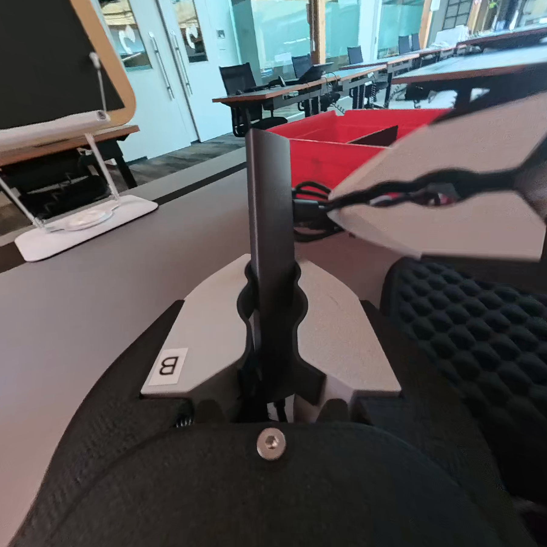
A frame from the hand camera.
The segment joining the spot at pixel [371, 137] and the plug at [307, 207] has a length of 332 mm.
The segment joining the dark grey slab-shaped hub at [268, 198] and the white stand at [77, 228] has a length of 490 mm.
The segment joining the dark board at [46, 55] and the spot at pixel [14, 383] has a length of 450 mm.
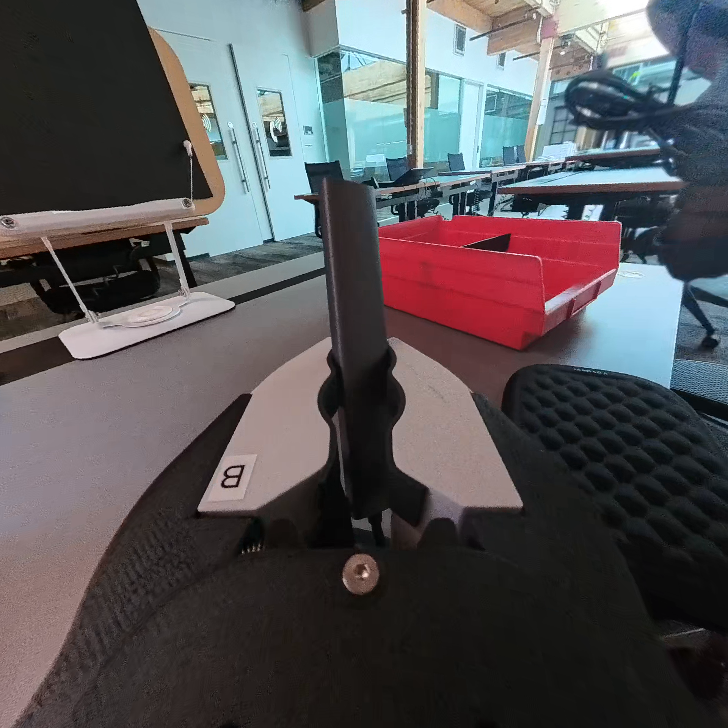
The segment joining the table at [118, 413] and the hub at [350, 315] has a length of 302 mm.
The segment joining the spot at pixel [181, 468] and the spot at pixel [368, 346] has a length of 68 mm.
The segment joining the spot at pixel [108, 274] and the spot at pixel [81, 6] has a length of 1389 mm.
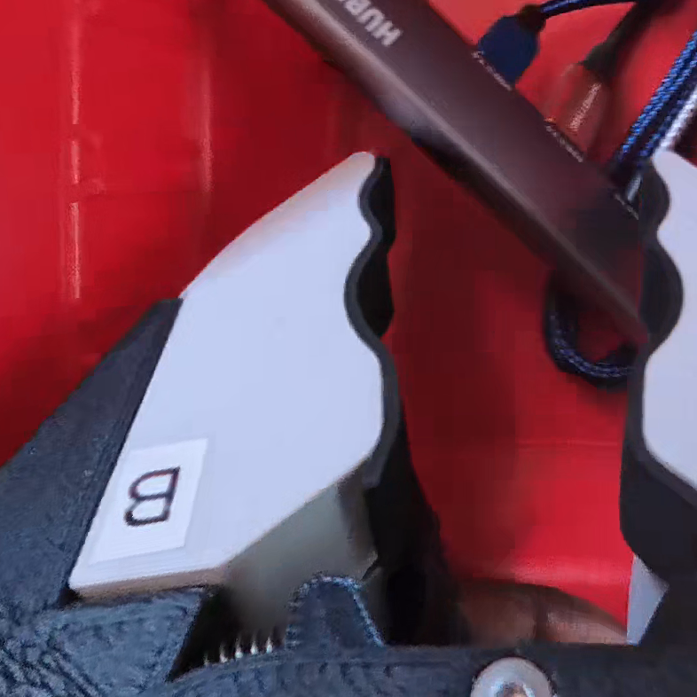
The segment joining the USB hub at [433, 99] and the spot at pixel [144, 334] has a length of 54 mm.
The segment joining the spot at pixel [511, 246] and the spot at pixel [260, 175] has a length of 58 mm.
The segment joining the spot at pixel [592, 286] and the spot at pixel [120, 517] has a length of 79 mm.
